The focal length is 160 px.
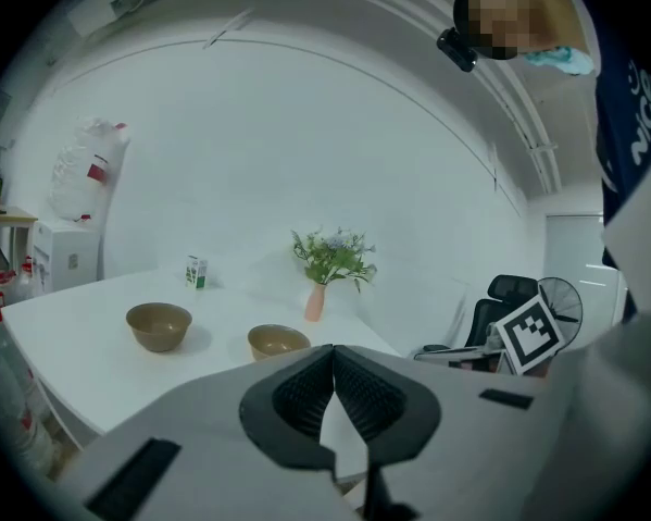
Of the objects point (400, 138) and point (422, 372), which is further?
point (400, 138)

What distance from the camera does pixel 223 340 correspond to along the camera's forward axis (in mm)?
290

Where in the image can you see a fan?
(562, 299)

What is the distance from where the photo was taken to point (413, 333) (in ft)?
2.767

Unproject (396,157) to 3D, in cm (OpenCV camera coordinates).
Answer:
(37.3, -55.5, 74.9)

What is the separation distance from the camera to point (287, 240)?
651 mm

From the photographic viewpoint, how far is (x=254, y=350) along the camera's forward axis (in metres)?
0.236

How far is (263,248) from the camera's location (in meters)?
0.630

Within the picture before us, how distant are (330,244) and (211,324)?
385 millimetres

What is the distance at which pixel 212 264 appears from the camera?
1.919ft

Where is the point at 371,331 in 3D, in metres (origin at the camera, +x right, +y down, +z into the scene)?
(0.168, 0.263, 0.566)

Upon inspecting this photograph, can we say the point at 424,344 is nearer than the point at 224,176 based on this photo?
No

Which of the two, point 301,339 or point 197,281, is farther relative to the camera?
point 197,281

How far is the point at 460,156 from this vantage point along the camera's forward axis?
888 millimetres

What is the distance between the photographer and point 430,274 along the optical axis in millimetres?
846

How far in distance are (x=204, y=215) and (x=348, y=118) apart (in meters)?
0.812

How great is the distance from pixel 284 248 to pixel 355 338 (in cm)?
42.8

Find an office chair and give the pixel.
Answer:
[506, 293]

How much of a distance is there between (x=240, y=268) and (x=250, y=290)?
0.327 feet
